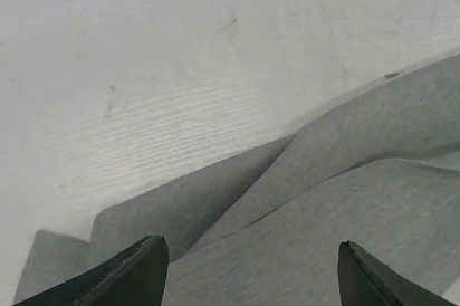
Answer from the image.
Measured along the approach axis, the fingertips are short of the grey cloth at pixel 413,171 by 0.149 m.
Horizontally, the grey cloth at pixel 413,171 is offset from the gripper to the right.
